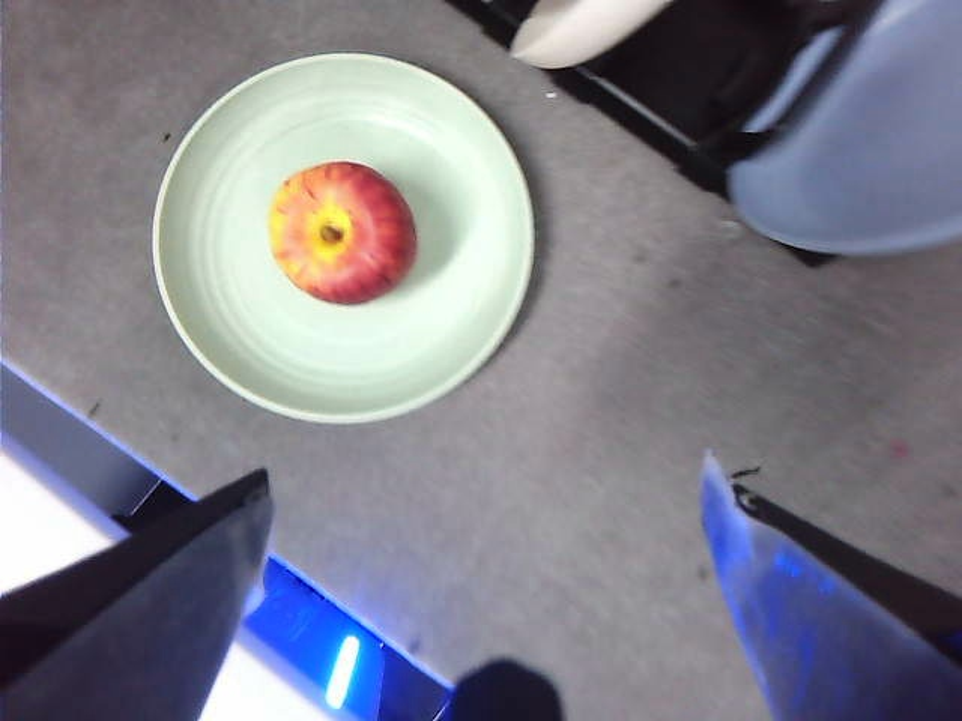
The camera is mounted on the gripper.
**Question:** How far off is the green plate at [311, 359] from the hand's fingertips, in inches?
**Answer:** Approximately 10.6 in

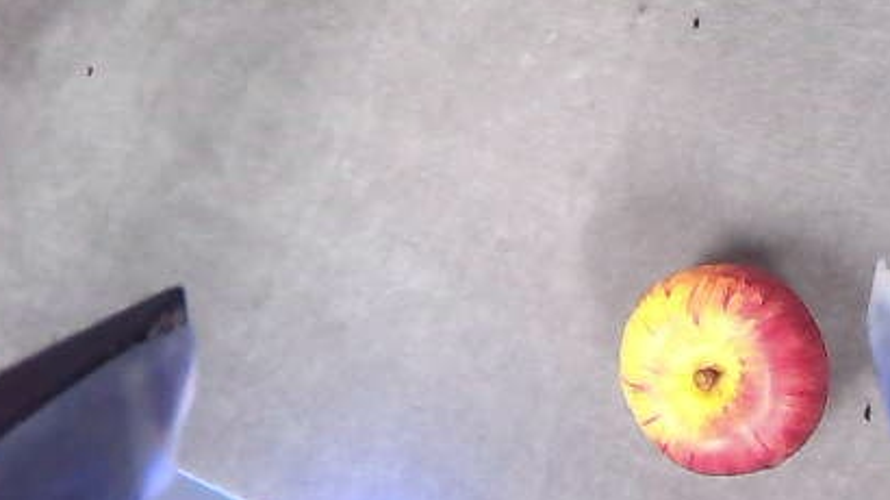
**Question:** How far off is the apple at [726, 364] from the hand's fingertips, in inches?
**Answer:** Approximately 8.2 in

